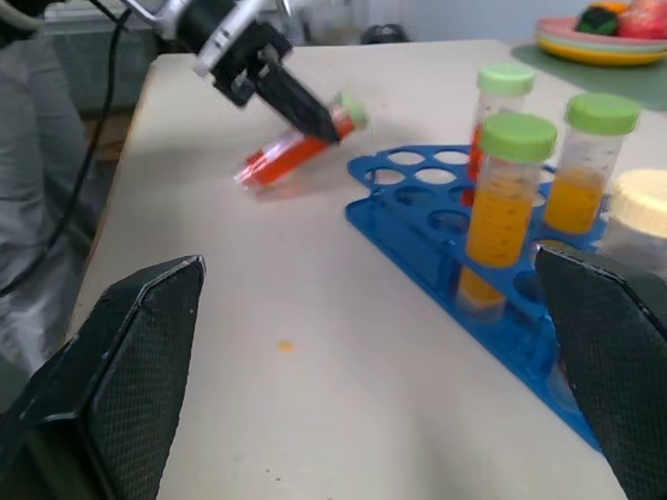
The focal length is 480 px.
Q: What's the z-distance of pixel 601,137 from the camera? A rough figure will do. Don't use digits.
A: Two hundred forty-two millimetres
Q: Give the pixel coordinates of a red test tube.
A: 292,150
